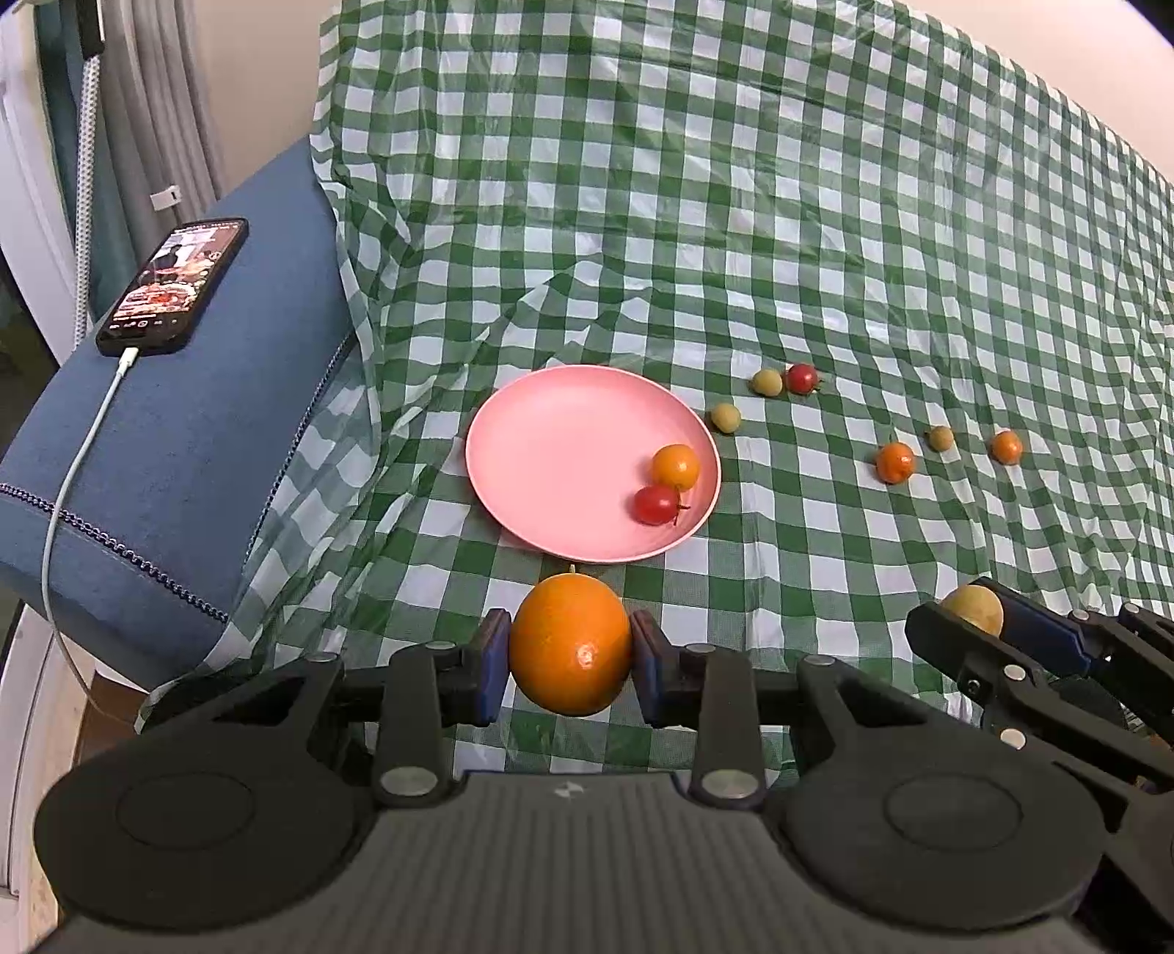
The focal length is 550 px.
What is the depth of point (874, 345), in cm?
56.7
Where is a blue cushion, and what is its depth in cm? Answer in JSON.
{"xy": [185, 453], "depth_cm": 26.1}
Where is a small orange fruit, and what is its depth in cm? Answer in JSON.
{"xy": [676, 465], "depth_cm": 40.7}
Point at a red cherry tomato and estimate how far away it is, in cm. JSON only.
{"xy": [656, 503], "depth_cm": 39.4}
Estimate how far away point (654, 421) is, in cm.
46.3
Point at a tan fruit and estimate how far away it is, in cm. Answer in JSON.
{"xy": [973, 607], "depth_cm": 13.8}
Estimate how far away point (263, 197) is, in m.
0.40
